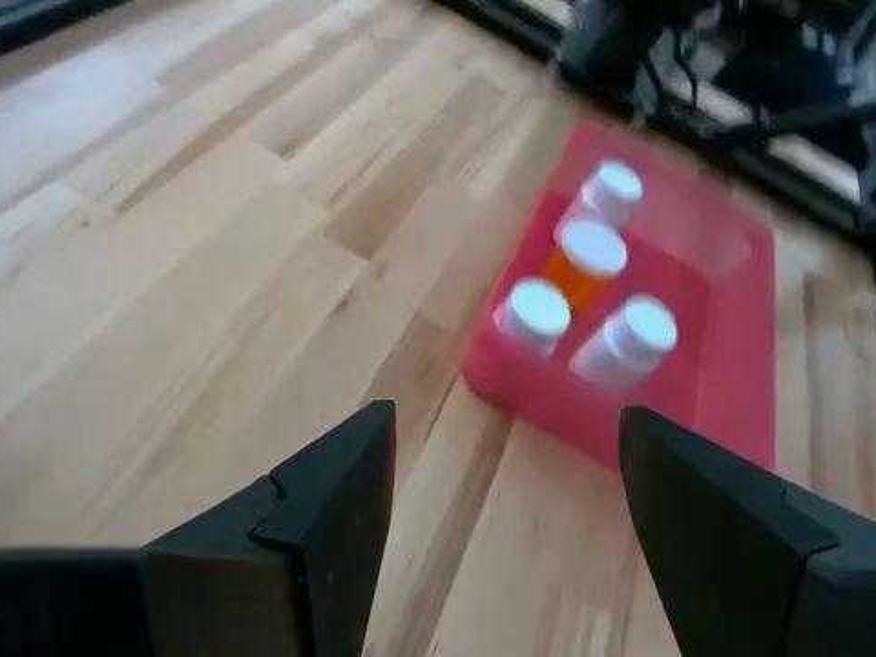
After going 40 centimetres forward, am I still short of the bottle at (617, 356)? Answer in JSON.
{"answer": false}
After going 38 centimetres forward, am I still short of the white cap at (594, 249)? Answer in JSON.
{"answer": false}
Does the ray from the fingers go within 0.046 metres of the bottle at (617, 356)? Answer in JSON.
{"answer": false}
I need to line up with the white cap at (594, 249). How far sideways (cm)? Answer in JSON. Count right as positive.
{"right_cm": 7.4}
